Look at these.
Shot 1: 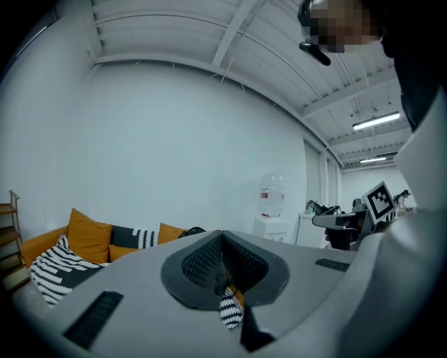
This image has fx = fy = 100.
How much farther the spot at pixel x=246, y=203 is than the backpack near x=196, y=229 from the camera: 436 millimeters.
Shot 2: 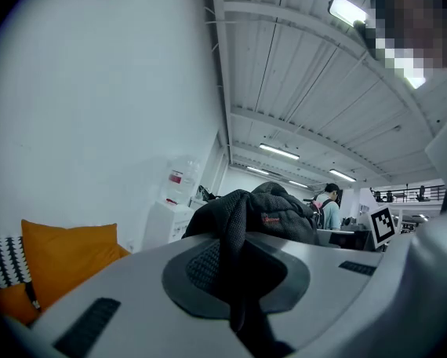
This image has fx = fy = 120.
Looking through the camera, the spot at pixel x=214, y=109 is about 1944 millimeters away.
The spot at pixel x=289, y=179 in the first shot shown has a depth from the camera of 1569 millimeters.
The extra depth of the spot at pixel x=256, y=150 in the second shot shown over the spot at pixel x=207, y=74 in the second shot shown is 2605 millimeters.
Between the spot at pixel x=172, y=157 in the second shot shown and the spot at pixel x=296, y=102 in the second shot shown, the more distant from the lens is the spot at pixel x=296, y=102 in the second shot shown.
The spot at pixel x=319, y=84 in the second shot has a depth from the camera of 1068 millimeters.
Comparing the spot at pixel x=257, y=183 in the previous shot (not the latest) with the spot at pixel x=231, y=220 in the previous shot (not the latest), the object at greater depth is the spot at pixel x=257, y=183 in the previous shot (not the latest).
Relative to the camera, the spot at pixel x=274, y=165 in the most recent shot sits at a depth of 4262 millimeters.
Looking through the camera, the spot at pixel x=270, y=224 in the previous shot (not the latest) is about 896 millimeters away.
